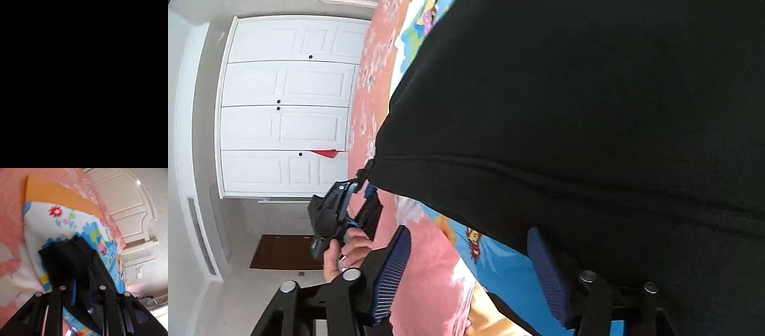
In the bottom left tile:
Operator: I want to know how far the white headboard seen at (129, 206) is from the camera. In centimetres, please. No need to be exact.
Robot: 73
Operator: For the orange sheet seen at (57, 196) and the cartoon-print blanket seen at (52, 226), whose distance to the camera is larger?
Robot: orange sheet
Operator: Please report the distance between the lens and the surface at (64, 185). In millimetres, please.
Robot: 269
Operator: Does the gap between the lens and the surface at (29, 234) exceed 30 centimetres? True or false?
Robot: false
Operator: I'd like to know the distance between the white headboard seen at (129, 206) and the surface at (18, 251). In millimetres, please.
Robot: 1054
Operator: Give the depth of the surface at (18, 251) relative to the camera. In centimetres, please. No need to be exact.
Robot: 10
